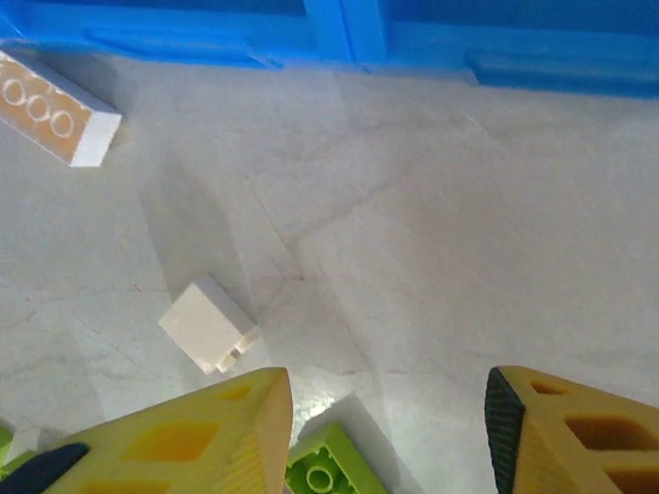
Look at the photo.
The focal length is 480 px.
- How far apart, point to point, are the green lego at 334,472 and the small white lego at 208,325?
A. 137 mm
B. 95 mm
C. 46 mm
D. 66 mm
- B
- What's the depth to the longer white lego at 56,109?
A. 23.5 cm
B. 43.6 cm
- A
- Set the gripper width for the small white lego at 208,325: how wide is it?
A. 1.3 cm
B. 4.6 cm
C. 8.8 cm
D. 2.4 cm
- B
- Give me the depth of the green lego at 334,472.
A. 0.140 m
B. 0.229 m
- B
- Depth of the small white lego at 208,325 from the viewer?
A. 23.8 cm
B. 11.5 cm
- A
